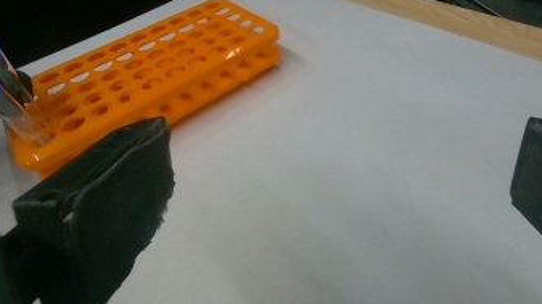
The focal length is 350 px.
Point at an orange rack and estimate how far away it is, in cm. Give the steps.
Location: (161, 71)
Edges: (10, 140), (274, 26)
Span in pixels = √((274 − 10)² + (140 − 26)²) = 288 px
Real span ≈ 23.9 cm
Depth = focal length × real span / span in pixels = 350 × 23.9 / 288 = 29.0 cm
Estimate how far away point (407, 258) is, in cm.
21.6
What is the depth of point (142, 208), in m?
0.073
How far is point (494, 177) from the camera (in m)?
0.251
